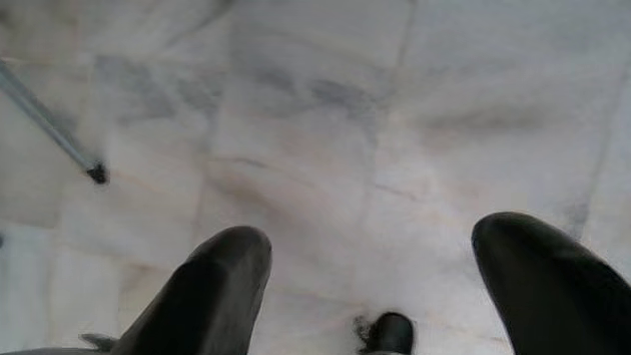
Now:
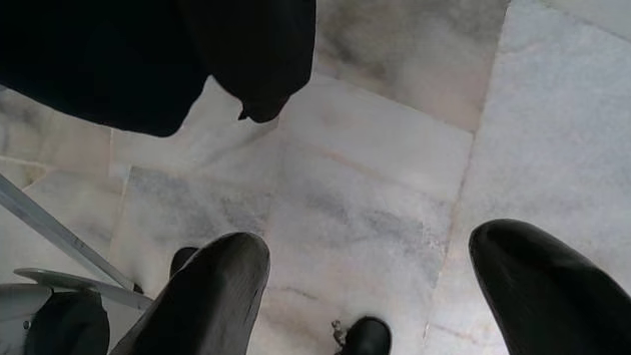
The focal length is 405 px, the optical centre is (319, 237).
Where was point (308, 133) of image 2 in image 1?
[259, 14]
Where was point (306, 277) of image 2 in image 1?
[256, 146]
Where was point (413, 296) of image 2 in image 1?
[355, 158]
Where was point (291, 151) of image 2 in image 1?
[243, 32]
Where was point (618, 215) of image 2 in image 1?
[549, 73]
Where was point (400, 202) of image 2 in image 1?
[343, 72]
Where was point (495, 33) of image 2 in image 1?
out of view
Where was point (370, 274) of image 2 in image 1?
[315, 140]
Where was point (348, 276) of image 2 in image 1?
[294, 143]
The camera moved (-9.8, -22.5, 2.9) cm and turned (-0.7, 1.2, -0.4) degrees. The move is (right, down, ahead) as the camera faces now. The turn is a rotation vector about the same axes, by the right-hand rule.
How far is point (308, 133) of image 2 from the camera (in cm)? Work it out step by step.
Same point in image 1: (259, 14)
Lens distortion: small
Without the rotation = (259, 14) rotated by (0.7, -1.2, 0.4) degrees = (251, 6)
Shift in y = 6 - 133 = -127 px
Pixels from centre = 6 - 237 = -231 px
Depth = (focal length × move down - pixels from centre × move ahead) / shift = (405 × (-22.5) - (-231) × 2.9) / (-127) = (-9112.5 - (-669.9)) / (-127) = -8442.6 / (-127) = 66.5 cm
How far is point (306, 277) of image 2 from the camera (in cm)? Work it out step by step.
Same point in image 1: (256, 146)
Lens distortion: small
Without the rotation = (256, 146) rotated by (0.7, -1.2, 0.4) degrees = (248, 140)
Shift in y = 140 - 277 = -137 px
Pixels from centre = 140 - 237 = -97 px
Depth = (focal length × move down - pixels from centre × move ahead) / shift = (405 × (-22.5) - (-97) × 2.9) / (-137) = (-9112.5 - (-281.3)) / (-137) = -8831.2 / (-137) = 64.5 cm
